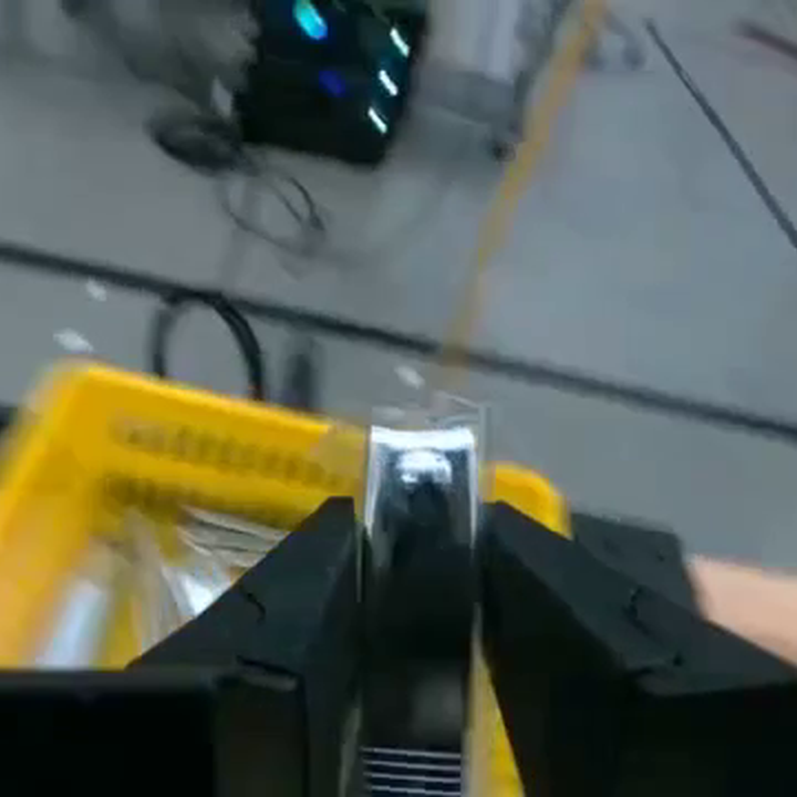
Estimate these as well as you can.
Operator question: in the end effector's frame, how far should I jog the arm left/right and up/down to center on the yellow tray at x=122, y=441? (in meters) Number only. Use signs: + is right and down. (-0.073, 0.026)
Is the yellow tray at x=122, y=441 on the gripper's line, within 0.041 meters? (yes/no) No.
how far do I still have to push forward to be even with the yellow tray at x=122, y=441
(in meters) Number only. 0.092
